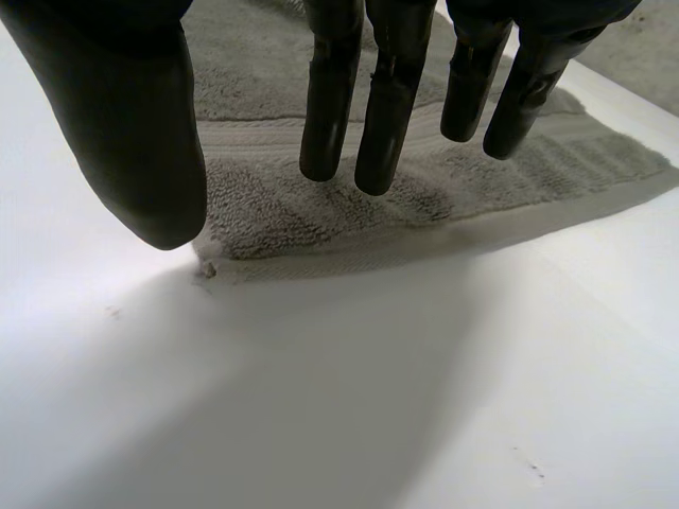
Looking at this photo, what's the depth of the bare table located at [319, 403]? Round it.
Approximately 5 inches.
From where this photo was taken, how far away is the spot at pixel [622, 406]? Round it.
Approximately 6 inches.
Depth check: is the spot at pixel [591, 196] in front of the spot at pixel [239, 320] from the camera's point of view? Reply YES or NO.
NO.
Estimate the camera's range to the spot at pixel [460, 483]. Round it.
Approximately 5 inches.
How far off is the bare table located at [319, 403] from the spot at pixel [604, 451]? Round it.
Approximately 4 inches.
distance from camera to the spot at pixel [180, 294]? Round it.
Approximately 5 inches.
what is distance between the spot at pixel [180, 294] and the spot at pixel [591, 196]
Round it.
Approximately 10 inches.
camera to the spot at pixel [242, 477] longer than camera to the spot at pixel [604, 451]? Reply YES or NO.
NO.
